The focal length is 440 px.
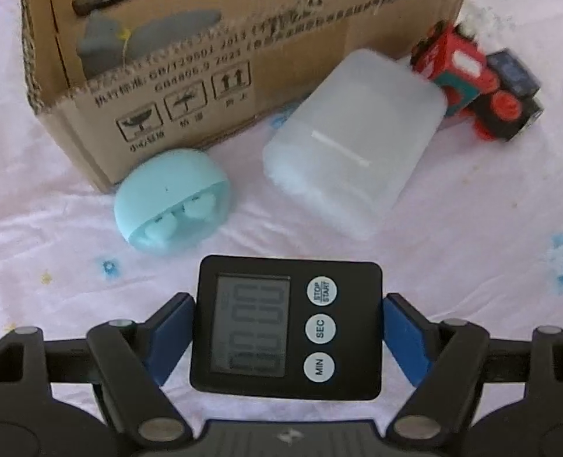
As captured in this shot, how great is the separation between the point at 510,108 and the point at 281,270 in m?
0.17

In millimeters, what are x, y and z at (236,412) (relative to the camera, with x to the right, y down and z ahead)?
(-20, 83, 182)

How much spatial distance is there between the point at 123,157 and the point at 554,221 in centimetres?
24.0

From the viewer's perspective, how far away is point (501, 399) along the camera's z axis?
0.594ft

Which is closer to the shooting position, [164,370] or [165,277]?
[164,370]

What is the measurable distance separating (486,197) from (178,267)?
6.65 inches

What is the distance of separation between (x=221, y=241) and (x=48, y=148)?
0.404ft

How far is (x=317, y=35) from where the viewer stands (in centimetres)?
19.6

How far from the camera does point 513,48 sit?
0.27 meters

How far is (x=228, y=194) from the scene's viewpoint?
8.28 inches

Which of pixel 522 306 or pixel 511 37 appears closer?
pixel 522 306

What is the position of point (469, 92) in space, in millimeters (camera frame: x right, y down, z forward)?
(97, -69, 201)

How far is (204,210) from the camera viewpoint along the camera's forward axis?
0.20m

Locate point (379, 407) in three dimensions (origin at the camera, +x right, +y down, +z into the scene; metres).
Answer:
(0.043, 0.082, 0.182)

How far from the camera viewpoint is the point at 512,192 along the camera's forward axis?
0.738 feet

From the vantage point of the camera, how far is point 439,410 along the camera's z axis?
0.07 meters

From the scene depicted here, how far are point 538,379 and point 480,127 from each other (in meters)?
0.20

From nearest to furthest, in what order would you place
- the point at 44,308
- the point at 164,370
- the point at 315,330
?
the point at 164,370, the point at 315,330, the point at 44,308

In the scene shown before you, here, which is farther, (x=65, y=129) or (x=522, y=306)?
(x=522, y=306)

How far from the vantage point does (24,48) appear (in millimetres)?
164

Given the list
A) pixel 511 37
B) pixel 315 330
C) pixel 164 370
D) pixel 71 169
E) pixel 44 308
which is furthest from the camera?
pixel 511 37

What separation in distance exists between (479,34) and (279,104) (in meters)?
0.17

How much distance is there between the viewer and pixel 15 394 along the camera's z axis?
0.06 m
